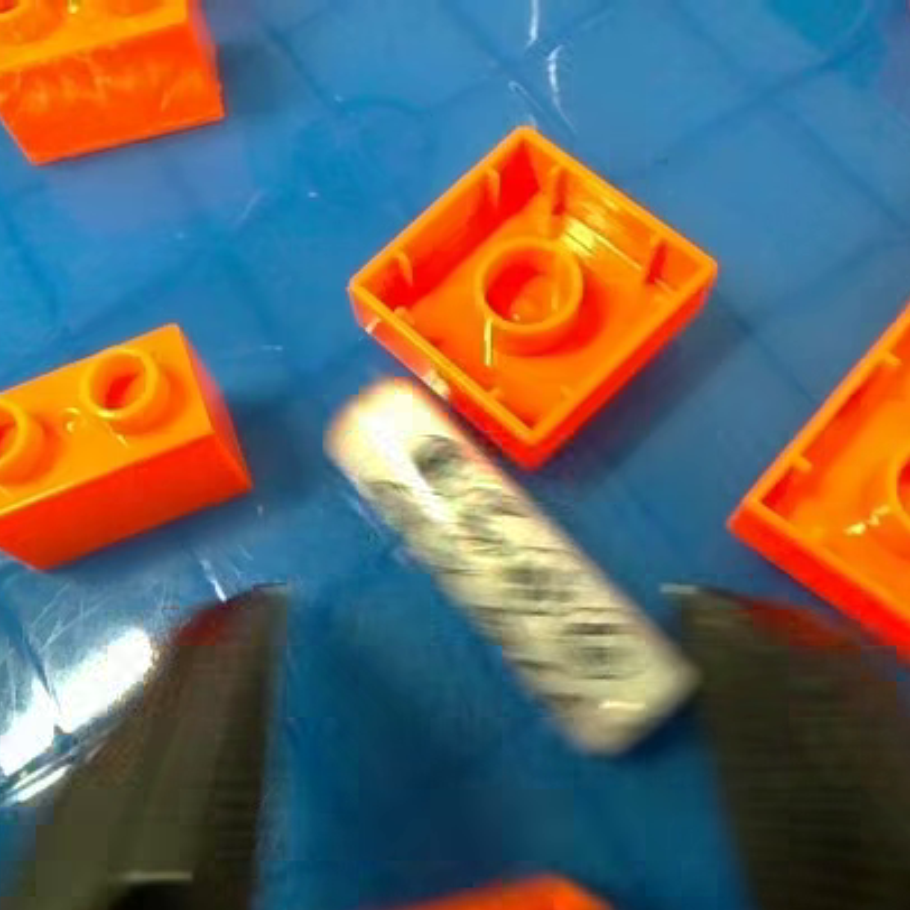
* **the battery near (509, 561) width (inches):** 0.6
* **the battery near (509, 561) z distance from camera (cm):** 10.1
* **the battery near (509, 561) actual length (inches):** 2.1
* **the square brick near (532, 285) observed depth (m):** 0.119
